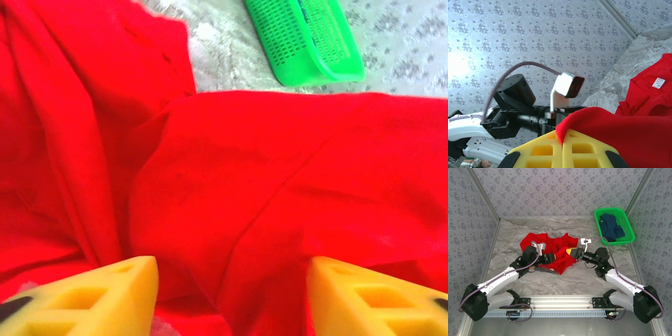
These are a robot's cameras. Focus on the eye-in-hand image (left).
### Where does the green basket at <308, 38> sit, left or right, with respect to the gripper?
right

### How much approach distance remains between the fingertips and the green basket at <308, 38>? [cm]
39.4 cm

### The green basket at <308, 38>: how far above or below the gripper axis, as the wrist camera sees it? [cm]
7.1 cm up

